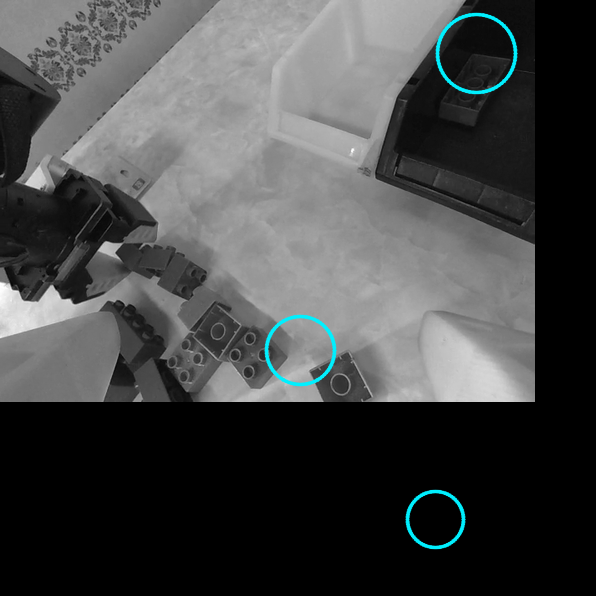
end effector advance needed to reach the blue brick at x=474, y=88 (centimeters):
22.7
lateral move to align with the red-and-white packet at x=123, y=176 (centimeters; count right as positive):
-18.7
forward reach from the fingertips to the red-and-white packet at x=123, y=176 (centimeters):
33.2
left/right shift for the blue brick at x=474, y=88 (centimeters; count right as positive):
+17.9
